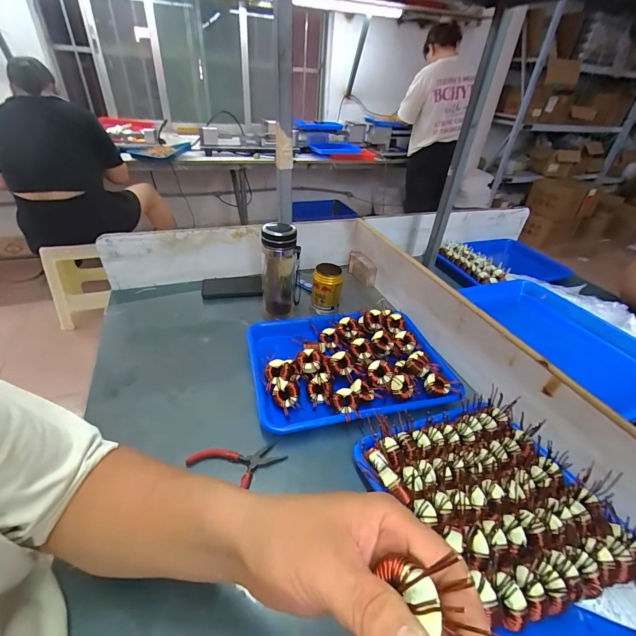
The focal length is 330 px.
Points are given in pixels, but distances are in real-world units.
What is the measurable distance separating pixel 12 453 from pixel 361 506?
0.852 ft

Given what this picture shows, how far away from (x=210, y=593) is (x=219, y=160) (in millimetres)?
2595

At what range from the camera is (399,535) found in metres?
0.184

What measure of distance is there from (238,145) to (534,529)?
8.750 ft

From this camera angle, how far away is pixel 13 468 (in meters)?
0.250

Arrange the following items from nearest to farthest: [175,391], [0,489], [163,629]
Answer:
[0,489]
[163,629]
[175,391]

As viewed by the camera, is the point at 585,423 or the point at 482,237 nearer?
the point at 585,423

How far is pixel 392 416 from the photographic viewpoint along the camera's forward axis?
19.85 inches

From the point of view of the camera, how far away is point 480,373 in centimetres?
57.4

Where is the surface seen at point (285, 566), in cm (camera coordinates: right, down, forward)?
(-1.6, 12.7, 17.1)

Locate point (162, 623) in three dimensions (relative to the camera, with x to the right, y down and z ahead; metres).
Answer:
(-0.147, 0.289, 0.315)

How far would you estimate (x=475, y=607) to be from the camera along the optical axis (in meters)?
0.158

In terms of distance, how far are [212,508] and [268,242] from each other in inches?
18.17

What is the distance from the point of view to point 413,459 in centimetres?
42.0

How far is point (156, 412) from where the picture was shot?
51.6 cm

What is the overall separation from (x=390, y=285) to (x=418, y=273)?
10.7cm

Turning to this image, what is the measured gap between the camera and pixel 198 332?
66.9cm

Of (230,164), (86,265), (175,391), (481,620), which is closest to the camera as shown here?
(481,620)

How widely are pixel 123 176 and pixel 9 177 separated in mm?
470

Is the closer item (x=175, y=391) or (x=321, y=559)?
(x=321, y=559)

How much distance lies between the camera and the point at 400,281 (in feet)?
2.504

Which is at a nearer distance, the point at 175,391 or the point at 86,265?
the point at 175,391

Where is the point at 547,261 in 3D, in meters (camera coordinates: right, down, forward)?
(0.689, -0.168, 1.001)
